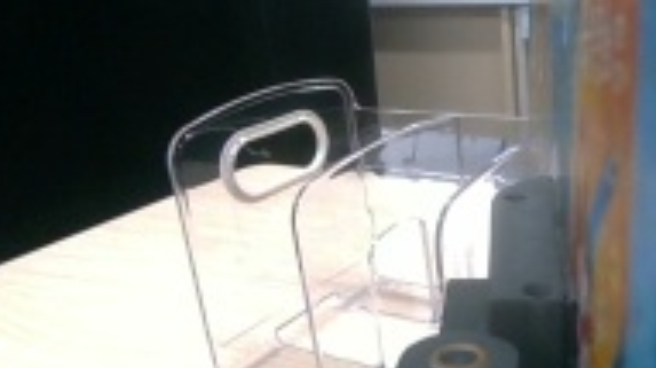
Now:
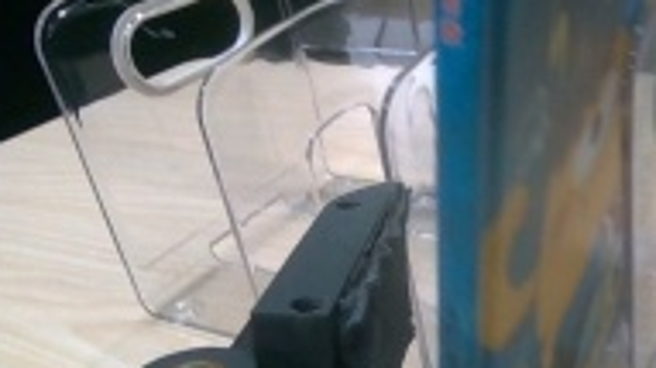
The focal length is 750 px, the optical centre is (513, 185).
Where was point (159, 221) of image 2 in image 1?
[239, 305]
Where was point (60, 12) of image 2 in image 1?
[187, 135]
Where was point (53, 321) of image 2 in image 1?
out of view
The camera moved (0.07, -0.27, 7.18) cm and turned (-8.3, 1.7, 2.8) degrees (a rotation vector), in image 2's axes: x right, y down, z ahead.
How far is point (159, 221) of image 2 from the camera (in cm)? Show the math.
Same point in image 1: (239, 305)
Lens distortion: small
With the camera's turn undone = (239, 305) rotated by (8.3, -1.7, -2.8) degrees = (221, 210)
Parallax in x = 221 - 159 = 62 px
Pixels from centre = 221 - 513 = -292 px
Depth = (focal length · move right - pixels from centre · move ahead) / parallax = (750 · 0.07 - (-292) · 7.18) / 62 = (52.5 - (-2096.56)) / 62 = 2149.06 / 62 = 34.7 cm
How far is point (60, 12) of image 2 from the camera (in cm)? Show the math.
Same point in image 1: (187, 135)
Lens distortion: small
With the camera's turn undone = (187, 135) rotated by (8.3, -1.7, -2.8) degrees = (149, 40)
Parallax in x = 149 - 60 = 89 px
Pixels from centre = 149 - 513 = -364 px
Depth = (focal length · move right - pixels from centre · move ahead) / parallax = (750 · 0.07 - (-364) · 7.18) / 89 = (52.5 - (-2613.52)) / 89 = 2666.02 / 89 = 30.0 cm
